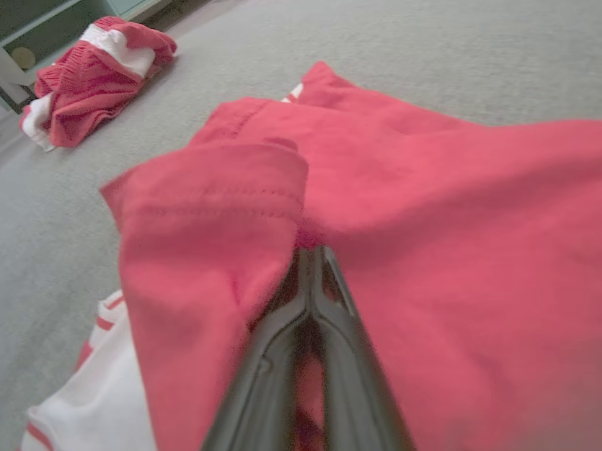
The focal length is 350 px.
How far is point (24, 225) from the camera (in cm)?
25.7
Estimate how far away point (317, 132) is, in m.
0.136
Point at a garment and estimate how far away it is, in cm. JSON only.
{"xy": [89, 84], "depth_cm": 30.3}
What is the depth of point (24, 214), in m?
0.267
